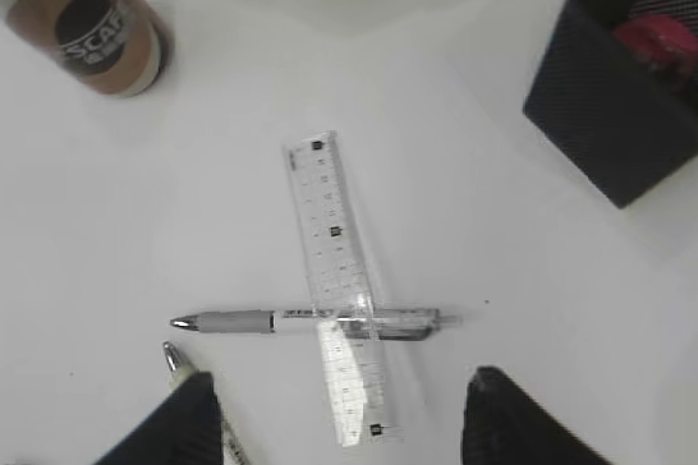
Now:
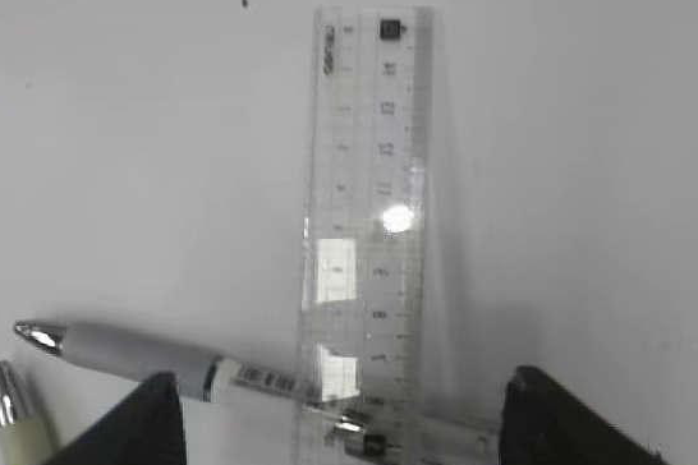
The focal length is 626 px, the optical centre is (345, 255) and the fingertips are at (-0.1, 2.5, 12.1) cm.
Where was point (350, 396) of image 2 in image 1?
[339, 307]
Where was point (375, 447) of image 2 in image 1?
[356, 326]
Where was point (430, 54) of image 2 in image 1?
[337, 151]
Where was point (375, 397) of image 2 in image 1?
[351, 305]
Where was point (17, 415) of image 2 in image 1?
[177, 365]
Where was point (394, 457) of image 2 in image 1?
[367, 331]
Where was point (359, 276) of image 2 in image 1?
[329, 254]
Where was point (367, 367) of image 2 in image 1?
[343, 292]
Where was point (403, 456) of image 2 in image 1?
[371, 330]
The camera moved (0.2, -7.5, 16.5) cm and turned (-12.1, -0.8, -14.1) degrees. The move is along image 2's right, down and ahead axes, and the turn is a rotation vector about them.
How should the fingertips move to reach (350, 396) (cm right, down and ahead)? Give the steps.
Same point in image 1: (339, 307)
Lens distortion: small
Corrected for the turn = (339, 307) rotated by (12.1, 0.8, 14.1) degrees = (351, 174)
Shift in y = 174 - 396 = -222 px
Pixels from centre = 174 - 255 = -81 px
Depth = (focal length × move down - pixels from centre × move ahead) / shift = (626 × (-7.5) - (-81) × 16.5) / (-222) = (-4695 - (-1336.5)) / (-222) = -3358.5 / (-222) = 15.1 cm
Right of the camera = (x - centre x) × depth / focal length = (350 - 345) × 15.1 / 626 = 0.1 cm
Down from the camera = (y - centre y) × depth / focal length = (396 - 255) × 15.1 / 626 = 3.4 cm
Offset = (right, down, depth) - fingertips = (0.1, 3.4, 15.1) - (-0.1, 2.5, 12.1) = (0.2, 0.9, 3.0) cm
If I closed now, would that point be between the fingertips? no
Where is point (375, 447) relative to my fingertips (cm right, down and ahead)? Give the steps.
Same point in image 1: (356, 326)
Lens distortion: small
Corrected for the turn = (356, 326) rotated by (12.1, 0.8, 14.1) degrees = (363, 196)
Shift in y = 196 - 447 = -251 px
Pixels from centre = 196 - 255 = -59 px
Depth = (focal length × move down - pixels from centre × move ahead) / shift = (626 × (-7.5) - (-59) × 16.5) / (-251) = (-4695 - (-973.5)) / (-251) = -3721.5 / (-251) = 14.8 cm
Right of the camera = (x - centre x) × depth / focal length = (375 - 345) × 14.8 / 626 = 0.7 cm
Down from the camera = (y - centre y) × depth / focal length = (447 - 255) × 14.8 / 626 = 4.5 cm
Offset = (right, down, depth) - fingertips = (0.7, 4.5, 14.8) - (-0.1, 2.5, 12.1) = (0.8, 2.0, 2.7) cm
If I closed now, would that point be between the fingertips? no
